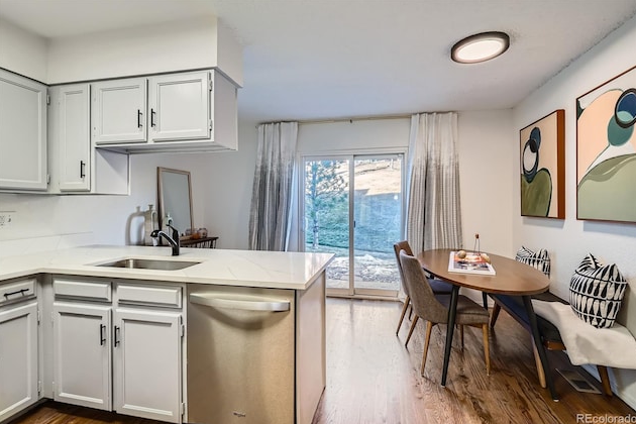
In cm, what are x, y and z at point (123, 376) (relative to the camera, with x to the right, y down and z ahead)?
(-112, 94, 172)

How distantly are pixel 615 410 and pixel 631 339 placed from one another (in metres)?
0.46

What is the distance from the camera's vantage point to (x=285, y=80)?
9.31 ft

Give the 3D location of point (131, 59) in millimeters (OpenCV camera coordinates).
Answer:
(-1279, -1049, 2059)

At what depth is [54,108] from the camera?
223 cm

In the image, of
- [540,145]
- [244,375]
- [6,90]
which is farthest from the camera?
[540,145]

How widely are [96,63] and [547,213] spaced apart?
12.8 feet

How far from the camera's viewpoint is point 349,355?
8.37 feet

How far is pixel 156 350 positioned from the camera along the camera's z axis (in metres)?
1.67

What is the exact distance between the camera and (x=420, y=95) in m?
3.23

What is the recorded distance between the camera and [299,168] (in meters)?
4.24

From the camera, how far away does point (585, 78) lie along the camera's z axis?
2301 millimetres

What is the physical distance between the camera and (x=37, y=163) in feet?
7.08

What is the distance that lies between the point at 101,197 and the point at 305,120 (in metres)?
2.56

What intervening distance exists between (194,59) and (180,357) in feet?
5.99

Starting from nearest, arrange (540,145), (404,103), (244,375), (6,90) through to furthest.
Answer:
(244,375) < (6,90) < (540,145) < (404,103)

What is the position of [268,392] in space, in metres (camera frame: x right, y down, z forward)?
(-0.26, 0.93, 1.55)

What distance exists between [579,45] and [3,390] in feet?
14.2

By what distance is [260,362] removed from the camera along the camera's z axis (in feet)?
5.09

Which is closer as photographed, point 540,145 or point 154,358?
point 154,358

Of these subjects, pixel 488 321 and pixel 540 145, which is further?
pixel 540 145

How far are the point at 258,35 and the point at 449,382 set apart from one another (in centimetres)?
282

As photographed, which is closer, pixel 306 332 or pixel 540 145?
pixel 306 332
